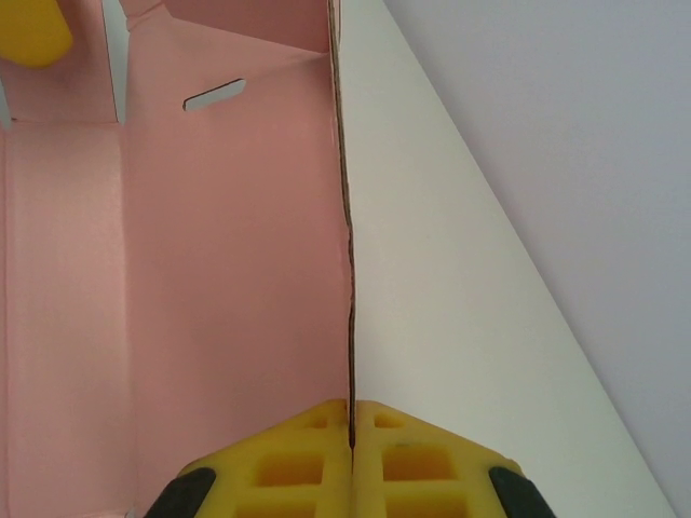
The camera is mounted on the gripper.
distance camera pixel <588, 151>
I need it in centimeters. Answer in a sentence.
=> The distance from the camera to pixel <588, 151> is 45.5cm.
distance camera pixel <53, 256>
I need it in centimeters. Answer in a sentence.
=> The distance from the camera to pixel <53, 256> is 15.4cm.
distance camera pixel <67, 70>
I need it in centimeters. Answer in a sentence.
=> The distance from the camera to pixel <67, 70> is 16.2cm.
